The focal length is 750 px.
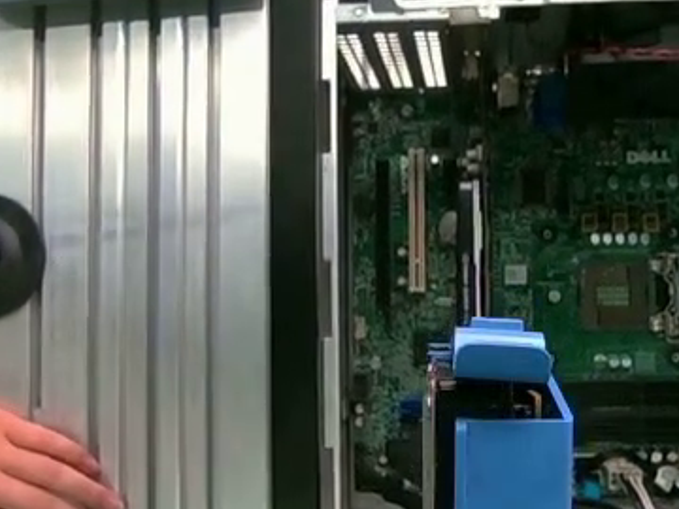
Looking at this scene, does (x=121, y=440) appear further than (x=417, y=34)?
Yes

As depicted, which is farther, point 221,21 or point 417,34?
point 221,21

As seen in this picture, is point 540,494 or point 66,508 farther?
point 66,508

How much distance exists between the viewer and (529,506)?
0.12 m

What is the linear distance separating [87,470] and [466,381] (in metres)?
0.42

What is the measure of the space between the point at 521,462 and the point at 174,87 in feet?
1.45

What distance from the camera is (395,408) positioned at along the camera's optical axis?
44.6cm

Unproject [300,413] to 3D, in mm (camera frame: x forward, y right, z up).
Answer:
(300, -15, -64)

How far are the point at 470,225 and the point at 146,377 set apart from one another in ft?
0.80

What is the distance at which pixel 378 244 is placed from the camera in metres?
0.46

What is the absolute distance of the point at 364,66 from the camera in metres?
0.42

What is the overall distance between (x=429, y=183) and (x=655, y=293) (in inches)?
5.93

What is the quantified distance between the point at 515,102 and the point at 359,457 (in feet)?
0.75

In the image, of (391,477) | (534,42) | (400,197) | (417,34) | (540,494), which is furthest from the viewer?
(400,197)

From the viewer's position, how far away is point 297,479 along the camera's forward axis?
297 mm

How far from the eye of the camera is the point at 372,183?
46.1cm

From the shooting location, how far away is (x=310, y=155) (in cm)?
31.1

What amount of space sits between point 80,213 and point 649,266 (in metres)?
0.37

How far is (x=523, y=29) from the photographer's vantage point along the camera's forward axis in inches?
14.00

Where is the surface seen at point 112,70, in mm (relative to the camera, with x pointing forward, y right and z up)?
(523, -148, 121)

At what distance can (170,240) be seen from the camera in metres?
0.50

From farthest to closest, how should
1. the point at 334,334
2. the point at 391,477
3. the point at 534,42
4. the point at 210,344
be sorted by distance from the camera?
the point at 210,344, the point at 391,477, the point at 534,42, the point at 334,334

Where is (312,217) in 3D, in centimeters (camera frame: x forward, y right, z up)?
(30.8, -1.0, 1.5)
